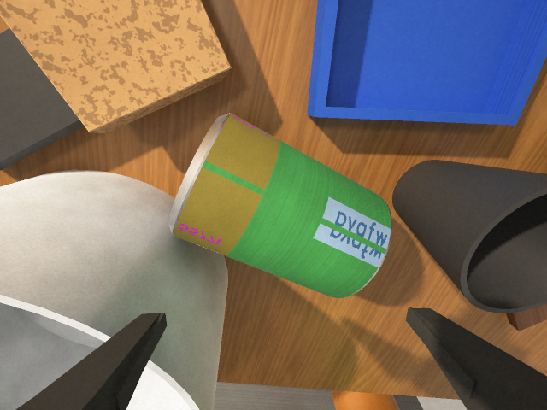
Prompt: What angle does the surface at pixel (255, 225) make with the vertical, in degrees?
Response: 86°

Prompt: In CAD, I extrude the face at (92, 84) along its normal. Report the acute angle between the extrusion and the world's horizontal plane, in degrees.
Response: 72°

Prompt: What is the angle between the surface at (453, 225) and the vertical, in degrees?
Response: 8°

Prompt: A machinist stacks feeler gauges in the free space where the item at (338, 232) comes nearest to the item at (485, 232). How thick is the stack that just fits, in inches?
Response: 0.9 inches

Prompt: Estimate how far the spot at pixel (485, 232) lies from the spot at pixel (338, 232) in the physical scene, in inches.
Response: 2.5 inches

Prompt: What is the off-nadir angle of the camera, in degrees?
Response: 25°

